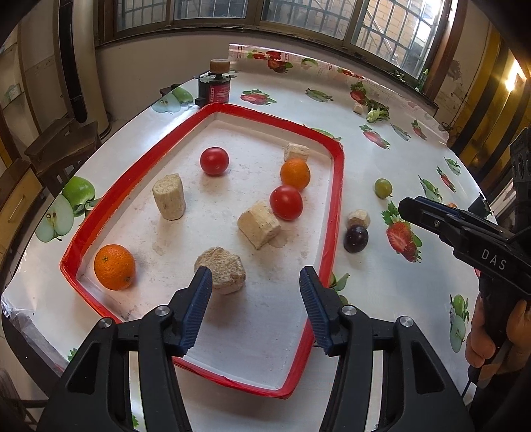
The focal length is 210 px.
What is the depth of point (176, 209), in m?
0.174
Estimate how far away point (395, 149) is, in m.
0.359
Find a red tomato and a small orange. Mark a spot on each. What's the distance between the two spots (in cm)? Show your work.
Red tomato: at (284, 200), depth ≈ 18.5 cm
Small orange: at (115, 266), depth ≈ 12.0 cm
Difference across the image ≈ 13.8 cm
Depth difference = 18.5 − 12.0 = 6.5 cm
Total distance = √(difference across the image² + depth difference²) = √(13.8² + 6.5²) = 15.3 cm
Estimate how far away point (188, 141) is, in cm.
25.3
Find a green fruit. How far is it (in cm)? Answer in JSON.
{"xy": [382, 186], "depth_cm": 24.1}
